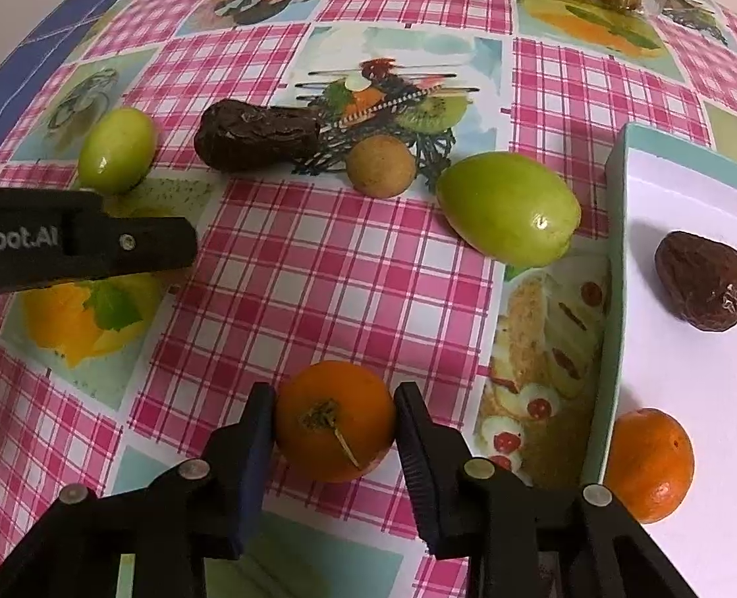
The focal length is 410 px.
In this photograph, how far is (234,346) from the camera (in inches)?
5.82

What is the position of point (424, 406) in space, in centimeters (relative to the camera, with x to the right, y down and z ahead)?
(1.5, 2.8, 10.2)

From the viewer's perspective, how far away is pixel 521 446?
12.5 cm

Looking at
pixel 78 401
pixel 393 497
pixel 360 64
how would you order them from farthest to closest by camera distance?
pixel 360 64 > pixel 78 401 > pixel 393 497

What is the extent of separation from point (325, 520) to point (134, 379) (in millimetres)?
96

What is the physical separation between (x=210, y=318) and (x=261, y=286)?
0.082 ft

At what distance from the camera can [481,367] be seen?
13.6cm

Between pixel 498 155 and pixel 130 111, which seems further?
pixel 130 111

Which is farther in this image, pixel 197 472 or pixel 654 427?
pixel 654 427

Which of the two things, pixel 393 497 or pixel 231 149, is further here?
pixel 231 149

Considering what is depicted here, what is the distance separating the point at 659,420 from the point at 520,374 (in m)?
0.05

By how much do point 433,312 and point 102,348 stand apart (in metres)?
0.14

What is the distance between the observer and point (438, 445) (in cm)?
8.7

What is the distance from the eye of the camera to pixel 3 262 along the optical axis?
0.210 ft

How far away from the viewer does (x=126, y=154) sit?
163 mm

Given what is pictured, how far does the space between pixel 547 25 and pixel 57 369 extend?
338mm

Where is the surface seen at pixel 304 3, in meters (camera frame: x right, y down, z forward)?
(-0.040, -0.209, 0.227)

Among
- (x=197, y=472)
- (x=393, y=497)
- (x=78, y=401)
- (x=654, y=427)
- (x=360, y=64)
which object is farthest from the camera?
(x=360, y=64)

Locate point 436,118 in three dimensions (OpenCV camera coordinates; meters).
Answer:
(0.034, -0.085, 0.177)

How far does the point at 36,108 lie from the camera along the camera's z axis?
0.25 metres

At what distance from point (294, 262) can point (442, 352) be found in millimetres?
67

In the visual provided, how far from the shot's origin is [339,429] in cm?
10.1

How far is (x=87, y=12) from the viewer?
1.082 feet
